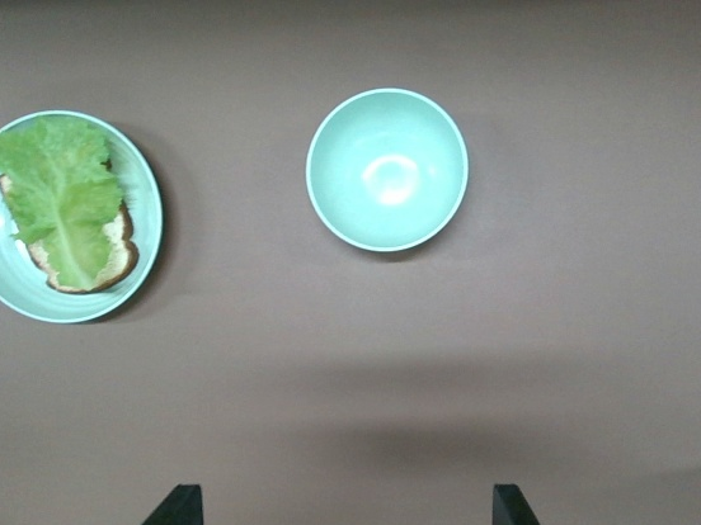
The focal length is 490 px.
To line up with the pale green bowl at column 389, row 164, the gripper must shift right.
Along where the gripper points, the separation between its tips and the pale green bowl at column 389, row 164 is 0.302 meters.
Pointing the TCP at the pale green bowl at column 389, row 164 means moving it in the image up.
